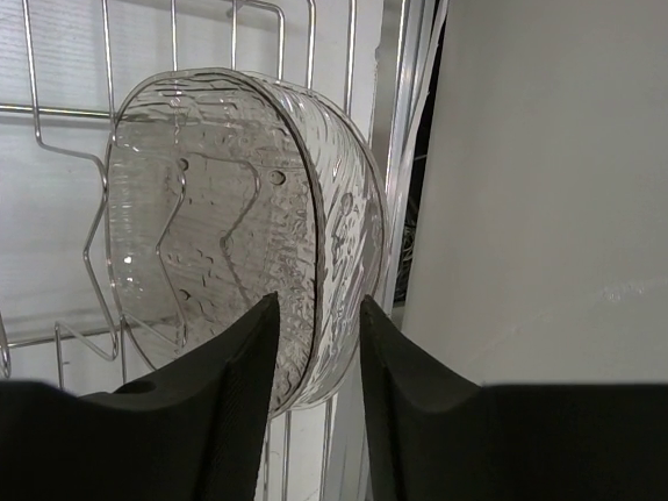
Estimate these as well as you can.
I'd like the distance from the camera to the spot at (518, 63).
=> ~13 in
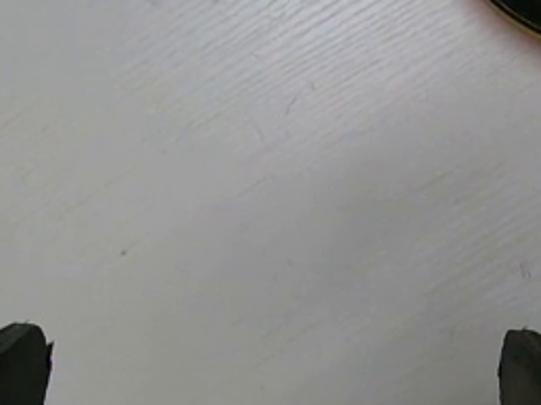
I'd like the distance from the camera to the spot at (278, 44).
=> ~13 in
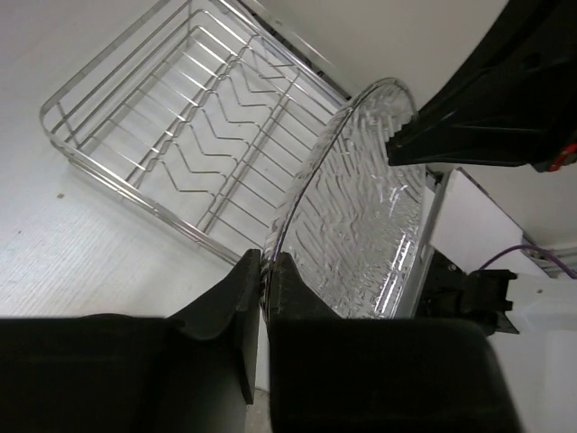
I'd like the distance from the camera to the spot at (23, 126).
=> ~16 in
